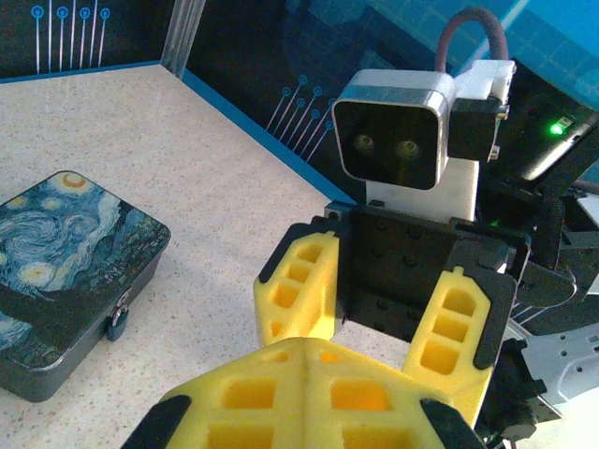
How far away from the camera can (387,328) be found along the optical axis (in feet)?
0.624

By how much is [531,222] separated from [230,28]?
687mm

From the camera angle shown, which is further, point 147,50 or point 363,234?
point 147,50

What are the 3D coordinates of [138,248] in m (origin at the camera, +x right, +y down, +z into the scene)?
(-0.155, 0.023, 0.349)

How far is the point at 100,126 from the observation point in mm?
541

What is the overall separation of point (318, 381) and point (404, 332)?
130 millimetres

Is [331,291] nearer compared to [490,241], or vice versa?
[490,241]

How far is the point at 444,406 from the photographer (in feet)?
0.198

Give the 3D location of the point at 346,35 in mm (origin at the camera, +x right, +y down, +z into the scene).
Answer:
(82, -328, 628)

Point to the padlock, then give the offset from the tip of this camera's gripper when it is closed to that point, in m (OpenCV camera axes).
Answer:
(117, 320), offset (-0.171, 0.056, 0.245)

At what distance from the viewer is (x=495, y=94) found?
131 mm

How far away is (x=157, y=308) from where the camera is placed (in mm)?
398

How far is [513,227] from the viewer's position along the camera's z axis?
23.4cm

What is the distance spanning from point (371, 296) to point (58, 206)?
306 mm

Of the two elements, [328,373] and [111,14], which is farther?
[111,14]

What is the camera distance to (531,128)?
0.610 feet

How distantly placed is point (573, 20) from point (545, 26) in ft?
0.103

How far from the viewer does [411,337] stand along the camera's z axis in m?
0.184

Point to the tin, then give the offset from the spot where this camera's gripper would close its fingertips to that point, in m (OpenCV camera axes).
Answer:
(65, 262), offset (-0.199, -0.002, 0.213)
